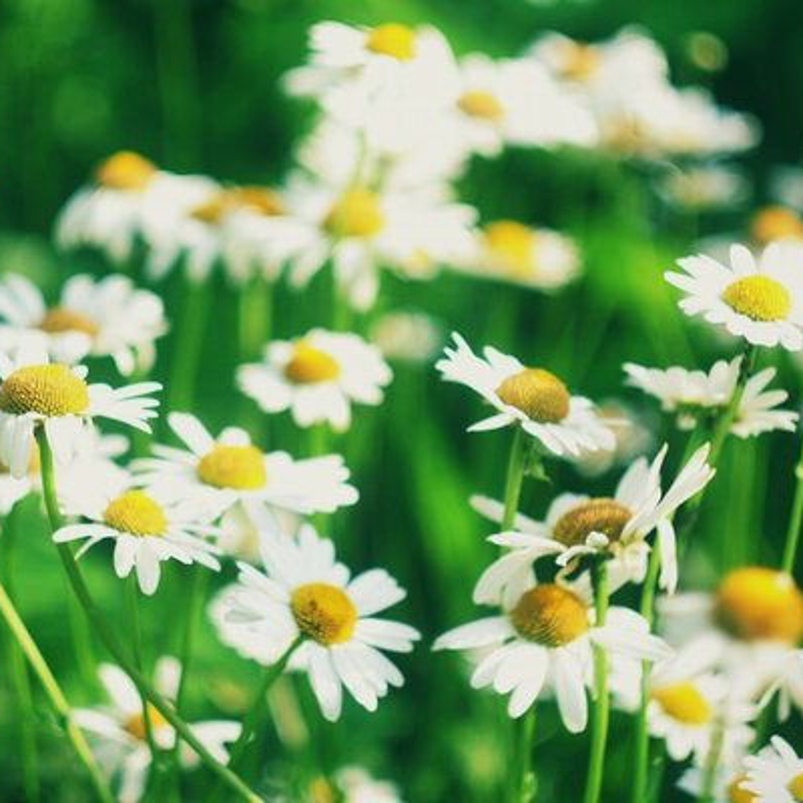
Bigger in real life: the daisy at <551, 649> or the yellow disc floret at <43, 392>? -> the daisy
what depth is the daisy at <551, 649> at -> about 0.384 m
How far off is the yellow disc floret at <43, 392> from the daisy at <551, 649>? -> about 0.108 m
